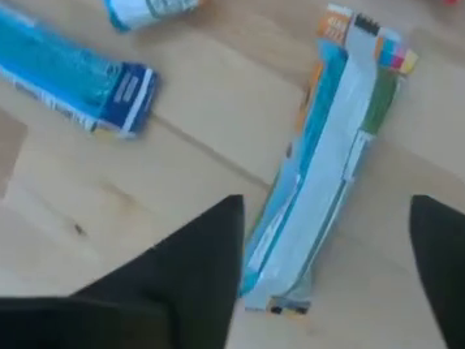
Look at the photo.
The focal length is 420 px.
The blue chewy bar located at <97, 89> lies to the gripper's left.
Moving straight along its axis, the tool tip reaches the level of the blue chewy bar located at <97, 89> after 8.4 centimeters.
